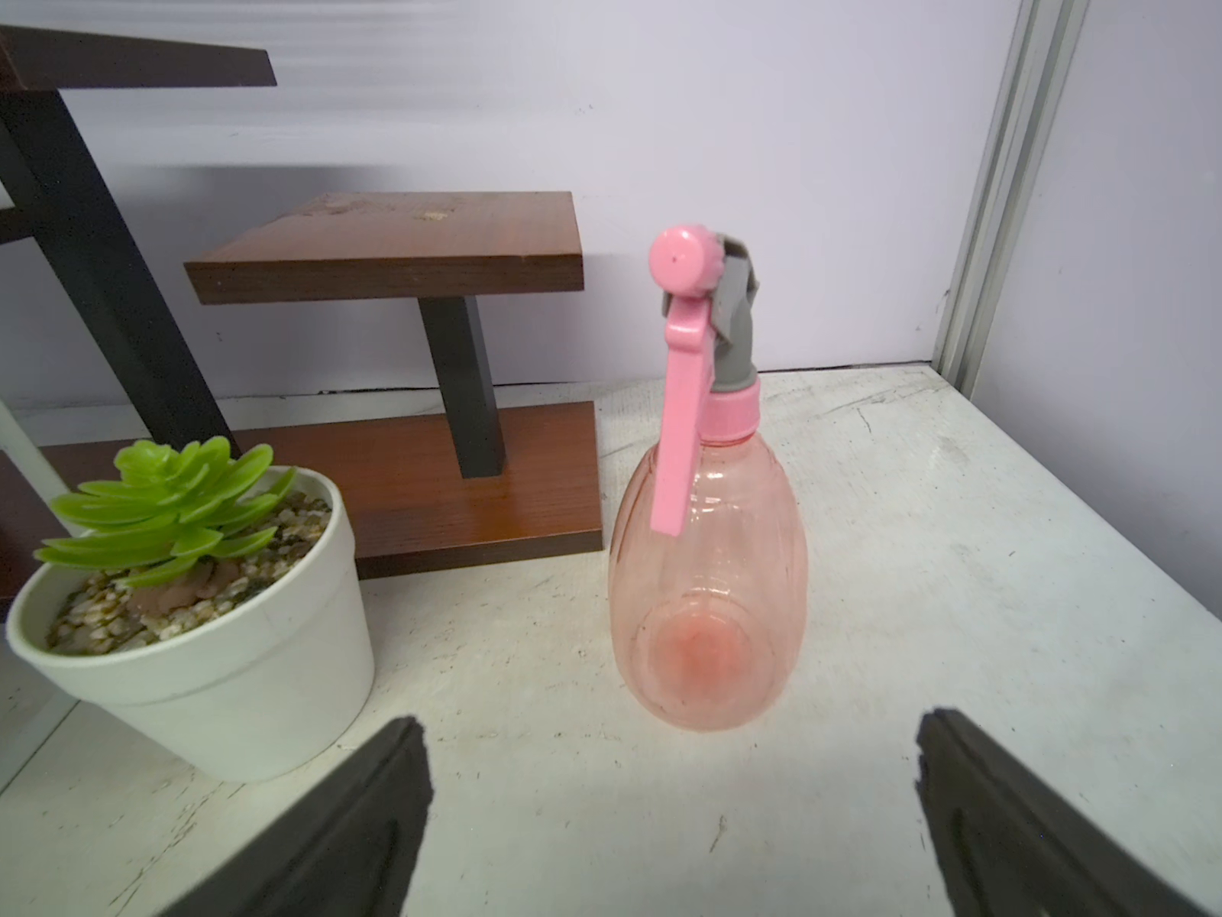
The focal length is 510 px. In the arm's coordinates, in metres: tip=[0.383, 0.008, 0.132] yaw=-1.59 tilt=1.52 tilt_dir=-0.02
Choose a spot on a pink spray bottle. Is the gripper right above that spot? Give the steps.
Pink spray bottle: pixel (706, 575)
Going straight down, the gripper lands: below the picture
Offset right in the picture ≈ 0.011 m
Offset up in the picture ≈ 0.081 m
Picture right, in the arm's axes = (cos(yaw), sin(yaw)) = (cos(-1.59), sin(-1.59)) = (-0.019, -1.000)
Picture up, in the arm's axes = (-sin(yaw), cos(yaw)) = (1.000, -0.019)
Move = offset right · picture right + offset up · picture up = 0.011 · (-0.019, -1.000) + 0.081 · (1.000, -0.019) = (0.081, -0.013) m
Target = tip + move = (0.383, 0.008) + (0.081, -0.013) = (0.464, -0.005) m
Length of the move = √(0.081² + (-0.013)²) = 0.082 m
Lined up (within 0.02 m)? 0.082 ≥ 0.02, so no
